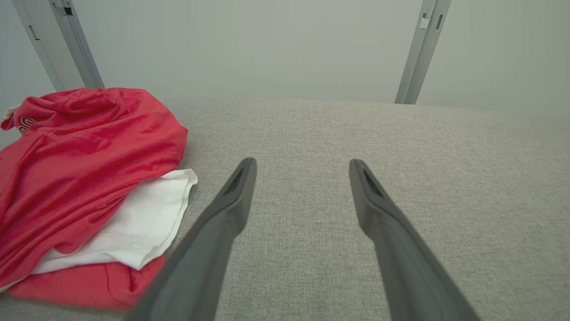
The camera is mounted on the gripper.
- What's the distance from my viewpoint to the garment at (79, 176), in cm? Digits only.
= 17.6
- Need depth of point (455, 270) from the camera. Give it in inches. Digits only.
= 6.8
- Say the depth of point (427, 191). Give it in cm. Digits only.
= 23.1
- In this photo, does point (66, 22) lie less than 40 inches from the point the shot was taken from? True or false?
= true
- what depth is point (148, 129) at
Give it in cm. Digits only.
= 24.1
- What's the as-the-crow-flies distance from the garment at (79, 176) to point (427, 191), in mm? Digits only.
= 310
